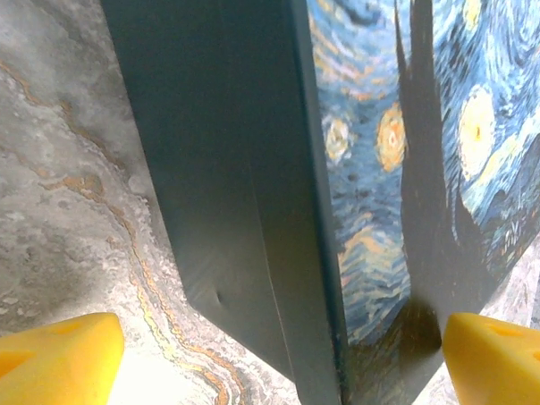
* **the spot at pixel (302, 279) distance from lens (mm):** 63
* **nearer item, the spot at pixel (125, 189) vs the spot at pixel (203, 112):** spot at pixel (203, 112)
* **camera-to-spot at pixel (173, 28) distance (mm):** 69
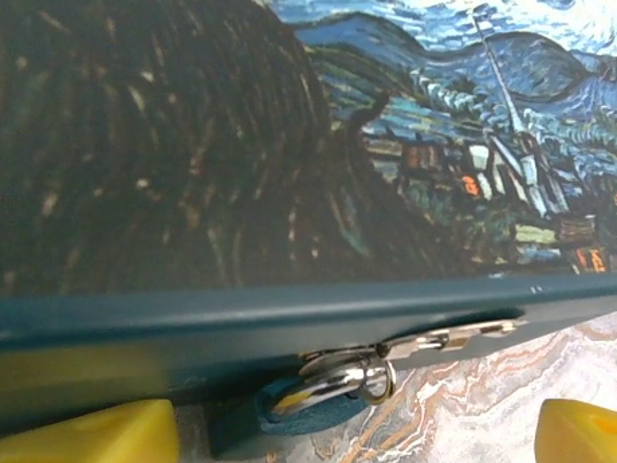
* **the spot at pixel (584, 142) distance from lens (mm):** 82
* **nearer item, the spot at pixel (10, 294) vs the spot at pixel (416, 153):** spot at pixel (10, 294)
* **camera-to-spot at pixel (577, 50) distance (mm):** 97
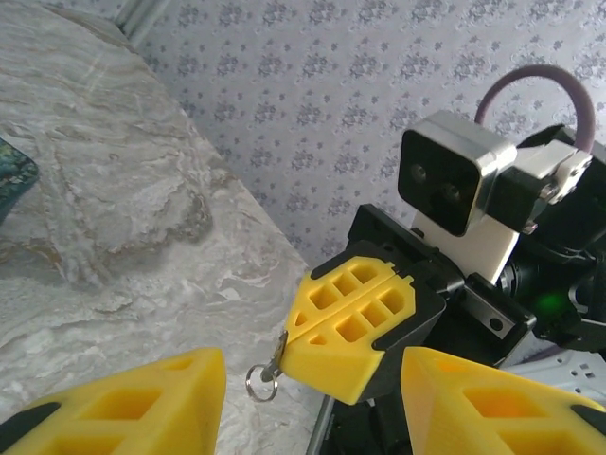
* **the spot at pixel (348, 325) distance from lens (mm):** 158
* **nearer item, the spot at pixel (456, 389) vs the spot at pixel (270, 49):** spot at pixel (456, 389)
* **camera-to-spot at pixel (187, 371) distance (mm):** 76
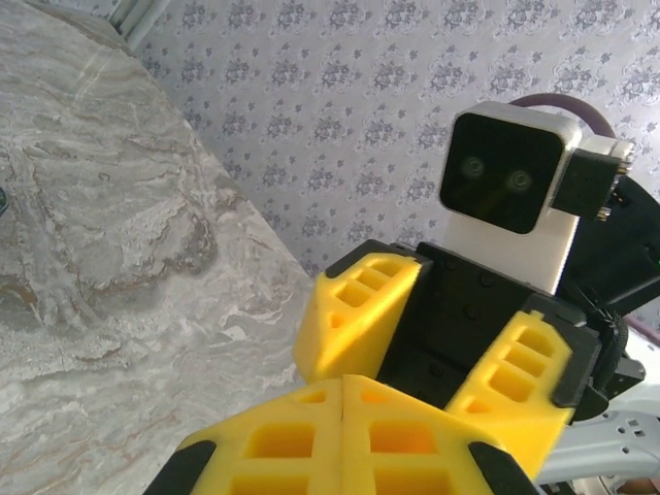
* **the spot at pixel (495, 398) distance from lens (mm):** 106
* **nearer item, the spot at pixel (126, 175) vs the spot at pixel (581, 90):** spot at pixel (126, 175)
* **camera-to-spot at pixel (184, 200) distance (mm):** 545
